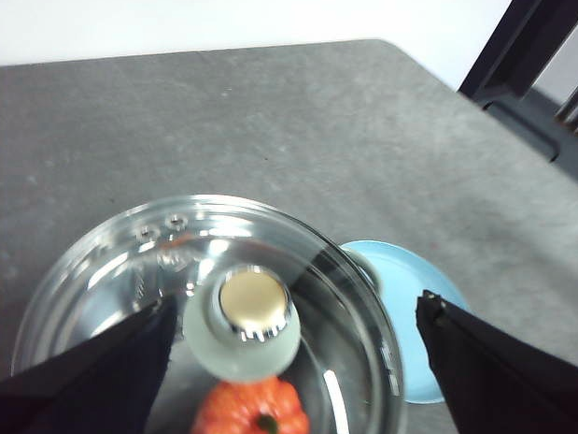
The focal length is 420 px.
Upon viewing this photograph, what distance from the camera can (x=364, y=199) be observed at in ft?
2.11

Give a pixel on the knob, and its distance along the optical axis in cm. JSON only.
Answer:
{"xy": [246, 317], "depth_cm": 22.9}

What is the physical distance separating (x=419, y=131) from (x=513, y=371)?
804 mm

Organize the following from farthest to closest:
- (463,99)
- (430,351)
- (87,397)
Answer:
(463,99) → (430,351) → (87,397)

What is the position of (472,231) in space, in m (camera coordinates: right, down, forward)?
(0.289, 0.023, 0.661)

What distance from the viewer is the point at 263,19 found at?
0.85m

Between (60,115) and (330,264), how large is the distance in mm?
444

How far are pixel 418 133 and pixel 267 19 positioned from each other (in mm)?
377

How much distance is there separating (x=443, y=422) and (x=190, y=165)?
0.43m

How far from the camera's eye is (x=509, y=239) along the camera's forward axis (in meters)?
0.67

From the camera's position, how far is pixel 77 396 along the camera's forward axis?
83 mm

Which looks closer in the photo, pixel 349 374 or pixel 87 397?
pixel 87 397

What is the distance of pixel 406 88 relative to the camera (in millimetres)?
956

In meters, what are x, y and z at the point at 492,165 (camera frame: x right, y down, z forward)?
(0.395, -0.101, 0.819)

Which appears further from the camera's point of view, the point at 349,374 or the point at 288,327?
the point at 349,374

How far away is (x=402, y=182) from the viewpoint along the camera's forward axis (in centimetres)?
70.0

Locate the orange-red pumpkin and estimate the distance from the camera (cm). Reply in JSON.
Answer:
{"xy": [250, 416], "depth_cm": 28.3}

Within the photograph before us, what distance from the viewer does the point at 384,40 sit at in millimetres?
1120

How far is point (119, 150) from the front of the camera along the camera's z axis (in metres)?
0.57
